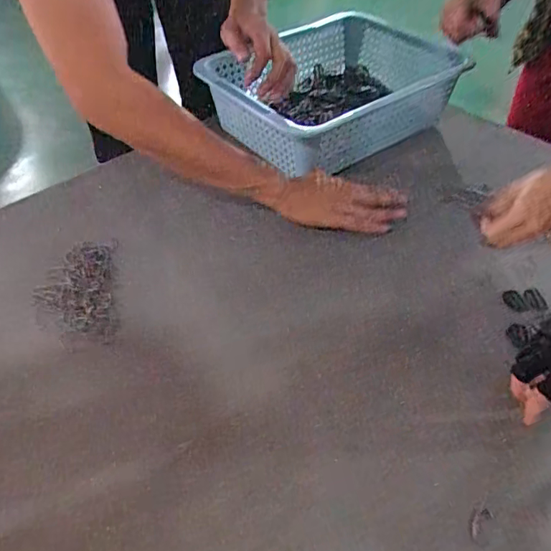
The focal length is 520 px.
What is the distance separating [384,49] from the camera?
977 millimetres

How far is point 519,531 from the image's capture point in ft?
1.487

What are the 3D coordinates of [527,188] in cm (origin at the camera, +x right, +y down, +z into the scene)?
(30.0, -10.4, 61.5)

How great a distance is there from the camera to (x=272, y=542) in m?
0.455

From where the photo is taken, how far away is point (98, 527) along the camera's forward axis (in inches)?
18.38

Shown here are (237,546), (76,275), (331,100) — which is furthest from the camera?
(331,100)

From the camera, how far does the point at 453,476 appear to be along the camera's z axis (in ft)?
1.597

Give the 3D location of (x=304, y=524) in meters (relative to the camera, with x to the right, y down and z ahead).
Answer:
(0.026, 0.221, 0.462)

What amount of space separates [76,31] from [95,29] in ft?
0.069

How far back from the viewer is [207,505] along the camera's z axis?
47.7cm

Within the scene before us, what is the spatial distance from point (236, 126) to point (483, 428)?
1.889 ft

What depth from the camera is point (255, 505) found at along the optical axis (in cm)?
47.4

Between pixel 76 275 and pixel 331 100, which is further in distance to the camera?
pixel 331 100

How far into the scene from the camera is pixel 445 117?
3.038ft

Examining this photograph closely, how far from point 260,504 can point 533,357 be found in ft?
0.986

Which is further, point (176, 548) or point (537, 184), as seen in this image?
point (537, 184)

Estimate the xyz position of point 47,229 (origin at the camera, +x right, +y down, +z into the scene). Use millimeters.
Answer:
(-359, -73, 812)

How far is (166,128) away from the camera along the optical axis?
2.203ft

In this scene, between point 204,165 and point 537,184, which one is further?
point 204,165

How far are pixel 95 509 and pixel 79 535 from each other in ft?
0.079

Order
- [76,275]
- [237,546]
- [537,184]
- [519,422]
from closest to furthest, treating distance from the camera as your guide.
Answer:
[237,546] < [519,422] < [537,184] < [76,275]

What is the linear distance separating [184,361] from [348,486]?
22.2 centimetres

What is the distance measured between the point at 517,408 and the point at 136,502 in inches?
15.06
